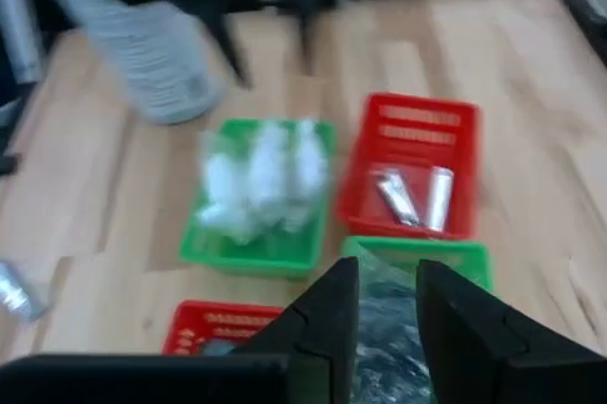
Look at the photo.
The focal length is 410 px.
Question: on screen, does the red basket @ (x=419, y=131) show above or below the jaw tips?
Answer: above

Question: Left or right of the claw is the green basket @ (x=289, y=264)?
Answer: left

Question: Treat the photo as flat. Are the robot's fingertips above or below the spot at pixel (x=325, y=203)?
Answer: below

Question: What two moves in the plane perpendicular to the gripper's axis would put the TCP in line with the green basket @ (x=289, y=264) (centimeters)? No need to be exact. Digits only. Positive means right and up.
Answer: -6, -10

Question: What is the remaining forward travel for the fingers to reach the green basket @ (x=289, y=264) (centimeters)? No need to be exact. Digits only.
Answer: 18

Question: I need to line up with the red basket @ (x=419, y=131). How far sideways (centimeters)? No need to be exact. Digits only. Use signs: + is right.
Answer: +6

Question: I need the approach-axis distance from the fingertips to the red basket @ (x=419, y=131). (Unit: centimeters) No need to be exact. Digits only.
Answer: 34

